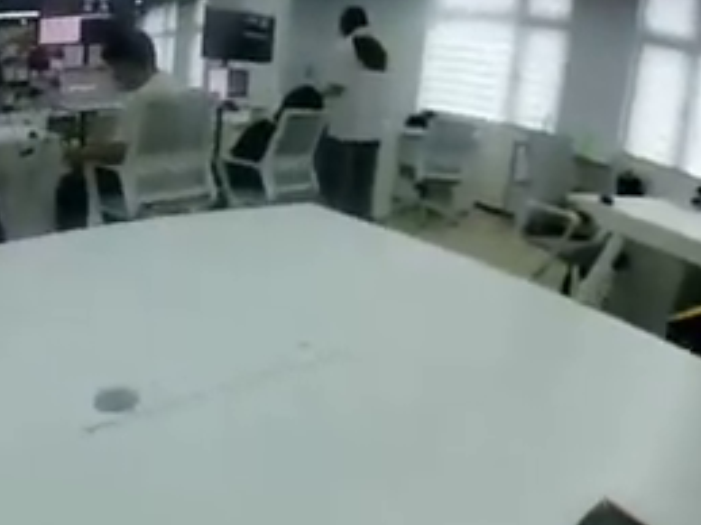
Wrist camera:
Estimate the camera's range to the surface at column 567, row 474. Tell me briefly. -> The camera is separated from the surface at column 567, row 474 by 43.0 centimeters.
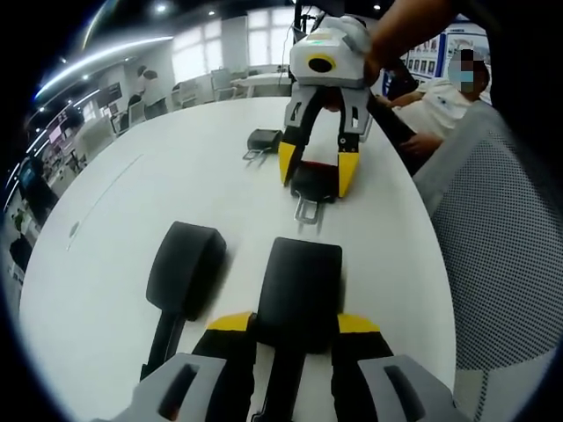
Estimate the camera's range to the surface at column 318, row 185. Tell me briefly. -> The camera is separated from the surface at column 318, row 185 by 18.0 centimeters.
